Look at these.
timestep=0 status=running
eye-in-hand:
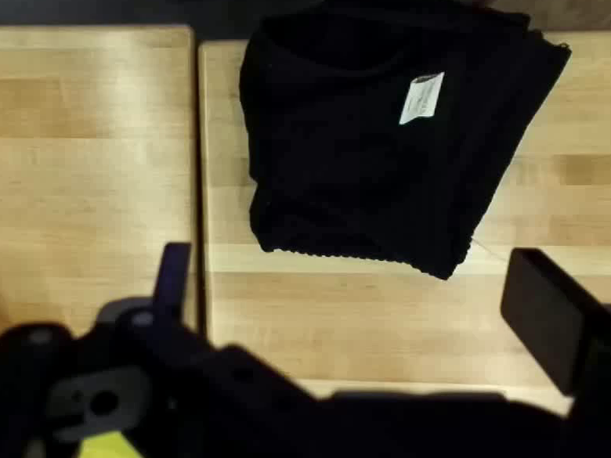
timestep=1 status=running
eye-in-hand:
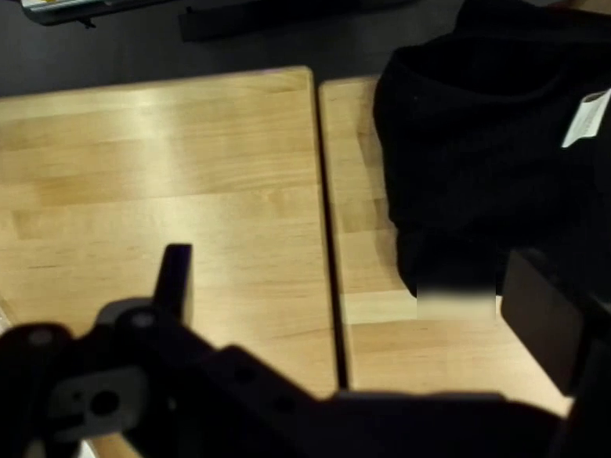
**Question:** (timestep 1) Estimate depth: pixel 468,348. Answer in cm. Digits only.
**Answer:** 50.5

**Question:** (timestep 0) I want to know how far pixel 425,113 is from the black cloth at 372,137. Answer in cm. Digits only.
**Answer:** 4.2

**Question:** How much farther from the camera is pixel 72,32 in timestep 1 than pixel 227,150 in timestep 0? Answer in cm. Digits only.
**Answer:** 93.4

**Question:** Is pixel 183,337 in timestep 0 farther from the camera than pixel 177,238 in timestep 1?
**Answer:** Nope

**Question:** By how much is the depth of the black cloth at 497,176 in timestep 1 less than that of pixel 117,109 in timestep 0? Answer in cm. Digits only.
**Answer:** 6.9

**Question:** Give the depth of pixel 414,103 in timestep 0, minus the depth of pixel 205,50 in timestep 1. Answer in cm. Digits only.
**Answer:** -100.4

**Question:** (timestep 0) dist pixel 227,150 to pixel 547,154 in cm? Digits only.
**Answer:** 27.1

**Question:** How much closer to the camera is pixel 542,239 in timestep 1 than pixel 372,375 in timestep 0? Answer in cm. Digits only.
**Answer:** 11.5

